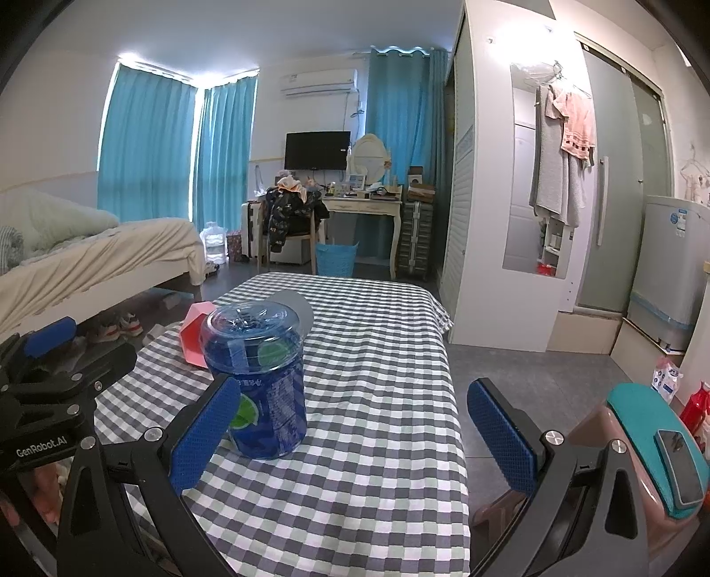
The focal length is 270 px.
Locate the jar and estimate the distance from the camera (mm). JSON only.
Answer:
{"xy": [260, 377], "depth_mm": 150}

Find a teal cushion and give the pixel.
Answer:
(657, 444)

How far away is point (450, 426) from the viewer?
217 mm

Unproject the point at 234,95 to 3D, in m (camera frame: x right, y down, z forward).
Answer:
(-1.610, -2.703, 2.639)

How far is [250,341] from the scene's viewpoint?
0.147 m

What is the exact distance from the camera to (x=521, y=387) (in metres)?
1.011

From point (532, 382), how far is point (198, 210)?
4066 millimetres

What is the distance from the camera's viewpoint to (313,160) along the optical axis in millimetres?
2636

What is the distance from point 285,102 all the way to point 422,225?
7.065 ft

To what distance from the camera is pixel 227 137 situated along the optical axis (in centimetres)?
285.1

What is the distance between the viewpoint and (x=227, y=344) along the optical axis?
145 millimetres

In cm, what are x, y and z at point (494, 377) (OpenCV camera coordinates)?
(63.1, 35.8, 108.8)

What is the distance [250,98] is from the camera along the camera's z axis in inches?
103.16

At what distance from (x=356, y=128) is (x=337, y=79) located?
63.5 cm

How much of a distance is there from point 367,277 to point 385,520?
7.623 feet

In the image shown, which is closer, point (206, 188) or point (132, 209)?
point (132, 209)

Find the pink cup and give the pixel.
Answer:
[195, 333]

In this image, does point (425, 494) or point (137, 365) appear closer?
point (425, 494)

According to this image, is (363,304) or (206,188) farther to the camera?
(206,188)

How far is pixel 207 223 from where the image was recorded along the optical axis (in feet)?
10.602
